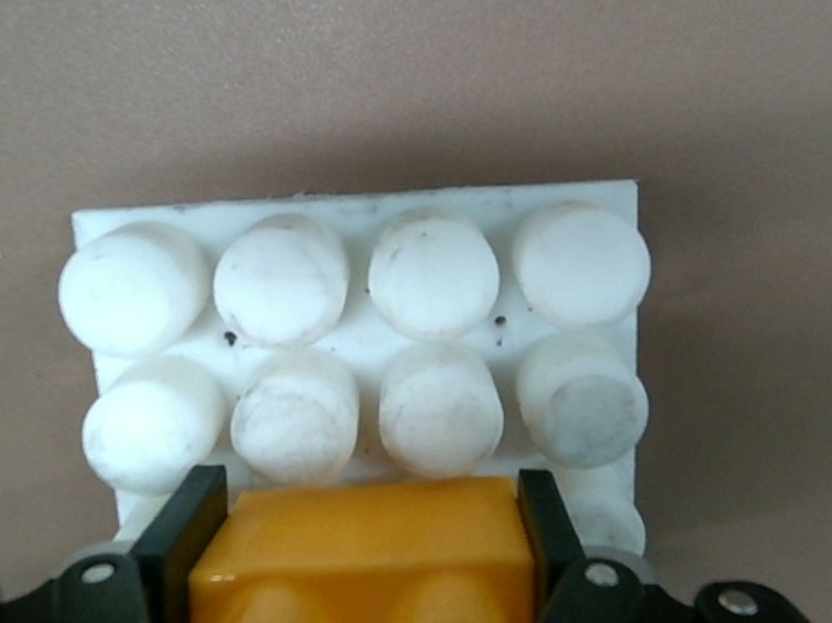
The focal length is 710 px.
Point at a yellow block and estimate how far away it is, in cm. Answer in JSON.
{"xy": [361, 578], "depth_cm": 11.8}
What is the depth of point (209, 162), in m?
0.164
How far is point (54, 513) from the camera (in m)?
0.182
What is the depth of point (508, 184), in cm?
16.8
